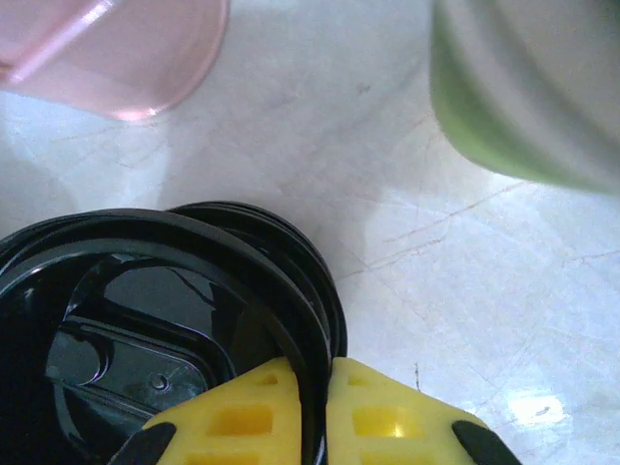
the spot at <156, 323> or the spot at <521, 38> in front: the spot at <156, 323>
the spot at <286, 213> depth from viewpoint: 16 cm
sensor-to-top black lid at <142, 321> distance: 10 cm
the spot at <37, 251> vs the spot at <445, 119> farther: the spot at <445, 119>
the spot at <286, 213> to the top black lid at <142, 321> dist: 8 cm
the spot at <548, 21> observed depth: 13 cm
the spot at <220, 262> depth: 8 cm
